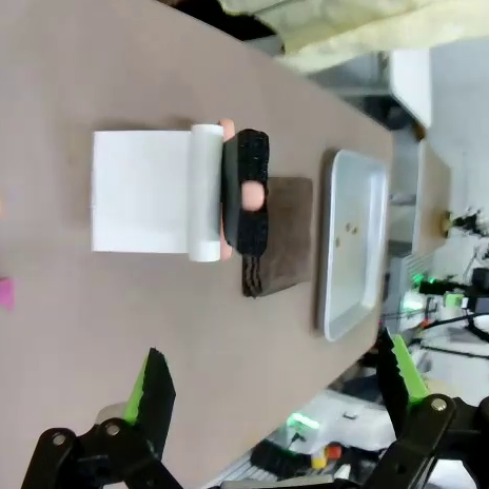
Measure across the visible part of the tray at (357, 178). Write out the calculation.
True size ≈ 36.5 cm
Edges: (345, 332), (358, 154)
Size in pixels = √((358 − 345)² + (332 − 154)²) = 178 px
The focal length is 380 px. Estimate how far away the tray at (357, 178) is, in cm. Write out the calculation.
Depth = focal length × true size / size in pixels = 380 × 36.5 / 178 = 77.9 cm
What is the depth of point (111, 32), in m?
0.279
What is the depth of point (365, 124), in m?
0.806
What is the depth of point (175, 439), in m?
0.419
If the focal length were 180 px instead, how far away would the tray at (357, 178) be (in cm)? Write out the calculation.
Depth = focal length × true size / size in pixels = 180 × 36.5 / 178 = 36.9 cm
